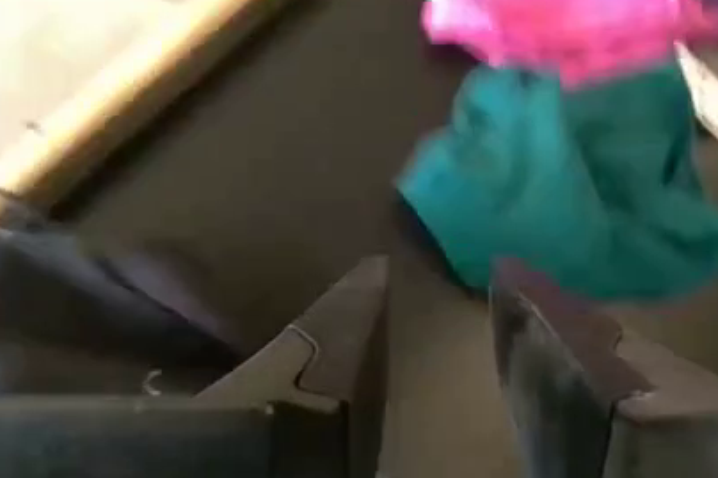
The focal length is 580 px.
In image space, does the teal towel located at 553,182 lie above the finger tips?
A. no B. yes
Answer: B
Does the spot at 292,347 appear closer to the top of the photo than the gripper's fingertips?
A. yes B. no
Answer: B
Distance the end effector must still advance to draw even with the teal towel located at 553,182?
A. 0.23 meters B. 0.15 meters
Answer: B
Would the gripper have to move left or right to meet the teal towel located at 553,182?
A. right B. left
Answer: A
